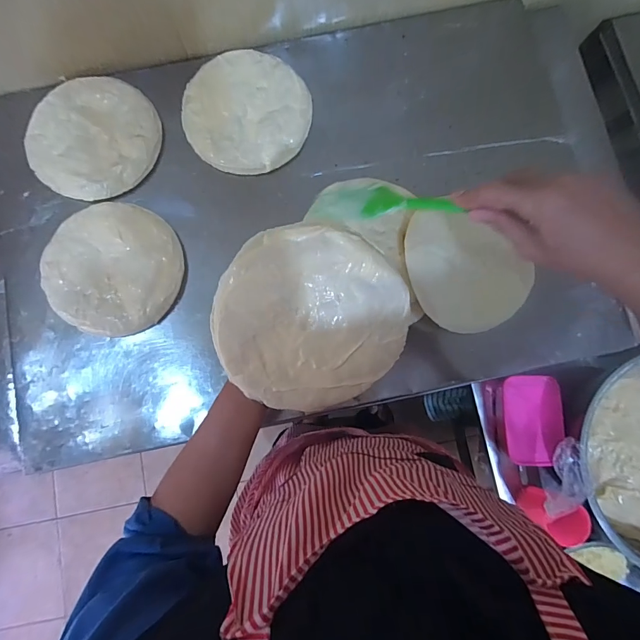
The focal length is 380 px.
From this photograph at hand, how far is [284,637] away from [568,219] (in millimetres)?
316

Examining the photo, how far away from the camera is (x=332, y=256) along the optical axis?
372mm

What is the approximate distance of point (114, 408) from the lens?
1.801 feet

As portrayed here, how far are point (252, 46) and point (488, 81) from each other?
0.391 m

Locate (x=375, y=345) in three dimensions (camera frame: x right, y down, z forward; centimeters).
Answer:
(6.0, 2.7, 41.2)

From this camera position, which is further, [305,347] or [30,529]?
[30,529]

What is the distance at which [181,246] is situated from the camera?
0.574 metres

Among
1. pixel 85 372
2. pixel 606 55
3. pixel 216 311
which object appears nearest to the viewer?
pixel 216 311

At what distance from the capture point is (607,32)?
29.29 inches

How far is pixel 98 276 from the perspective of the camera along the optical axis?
547 millimetres

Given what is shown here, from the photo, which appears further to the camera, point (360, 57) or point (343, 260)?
point (360, 57)

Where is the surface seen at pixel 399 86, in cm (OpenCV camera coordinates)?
(13.1, -38.8, 62.8)

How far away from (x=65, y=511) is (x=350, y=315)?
1.435 meters

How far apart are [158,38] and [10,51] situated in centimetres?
21.6

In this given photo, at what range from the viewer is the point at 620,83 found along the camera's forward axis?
0.741 meters

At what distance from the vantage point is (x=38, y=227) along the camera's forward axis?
1.890 ft

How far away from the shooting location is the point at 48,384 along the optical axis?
1.789ft

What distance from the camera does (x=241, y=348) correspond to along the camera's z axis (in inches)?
14.68

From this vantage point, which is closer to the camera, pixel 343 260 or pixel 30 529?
pixel 343 260

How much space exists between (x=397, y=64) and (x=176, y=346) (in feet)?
1.929

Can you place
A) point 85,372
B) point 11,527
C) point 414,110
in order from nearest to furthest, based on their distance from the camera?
point 85,372 → point 414,110 → point 11,527

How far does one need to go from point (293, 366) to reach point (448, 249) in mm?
291

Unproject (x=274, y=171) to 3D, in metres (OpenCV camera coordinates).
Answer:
(-0.073, -0.236, 0.597)
